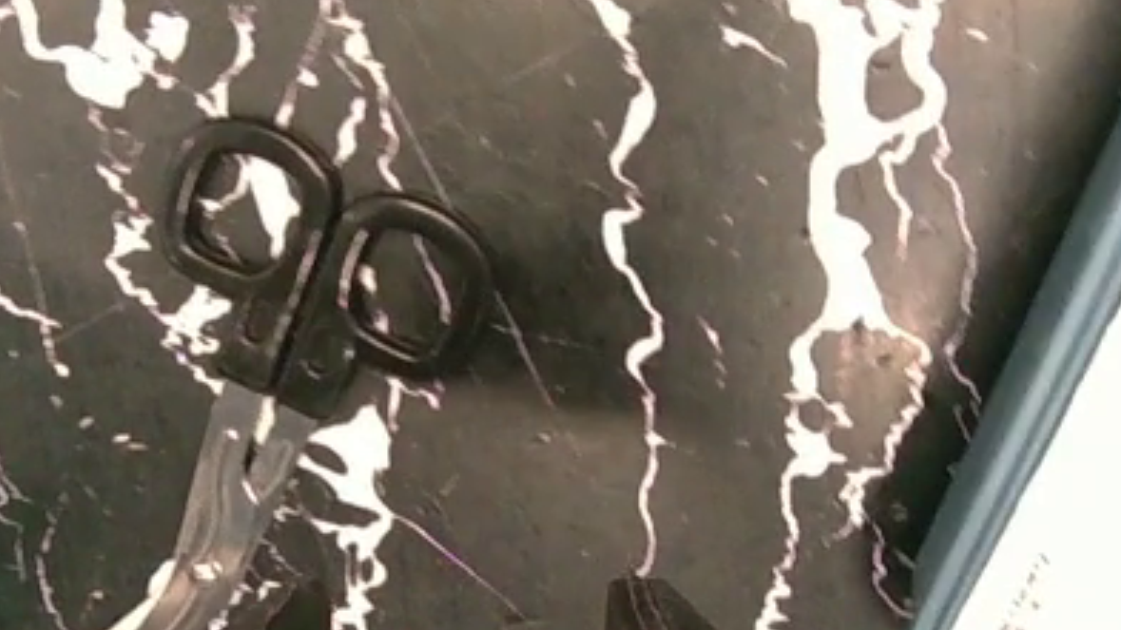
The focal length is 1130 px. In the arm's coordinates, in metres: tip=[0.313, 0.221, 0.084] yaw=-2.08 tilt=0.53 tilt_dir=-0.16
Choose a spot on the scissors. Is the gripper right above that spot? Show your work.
Scissors: pixel (312, 320)
Where the gripper would land: (546, 426)
Gap right in the image ≈ -0.044 m
Gap up in the image ≈ 0.019 m
Image right, in the arm's axes = (cos(yaw), sin(yaw)) = (cos(-2.08), sin(-2.08)) = (-0.487, -0.873)
Image up, in the arm's axes = (-sin(yaw), cos(yaw)) = (0.873, -0.487)
Move = gap right × image right + gap up × image up = -0.044 × (-0.487, -0.873) + 0.019 × (0.873, -0.487) = (0.038, 0.029) m
Target = tip + move = (0.313, 0.221) + (0.038, 0.029) = (0.351, 0.250) m
Distance to move = √(0.038² + 0.029²) = 0.048 m
Lined up (within 0.02 m)? 0.048 ≥ 0.02, so no
